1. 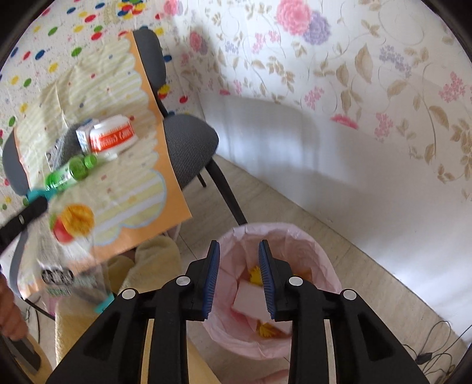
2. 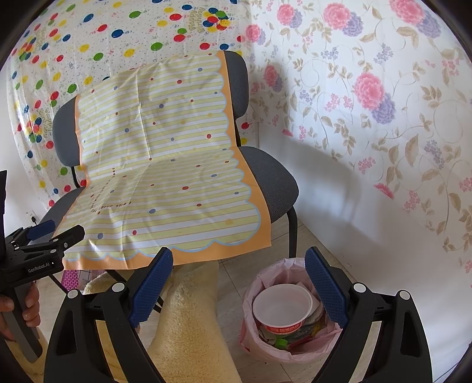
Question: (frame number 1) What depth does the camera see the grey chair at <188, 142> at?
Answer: about 28.9 cm

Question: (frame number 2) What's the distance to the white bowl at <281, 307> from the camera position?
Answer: about 39.0 cm

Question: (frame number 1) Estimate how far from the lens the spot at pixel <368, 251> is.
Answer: about 51.0 cm

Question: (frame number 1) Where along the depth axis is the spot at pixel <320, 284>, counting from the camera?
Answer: about 29.3 cm

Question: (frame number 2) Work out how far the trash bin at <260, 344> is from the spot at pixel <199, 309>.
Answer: about 14.9 cm

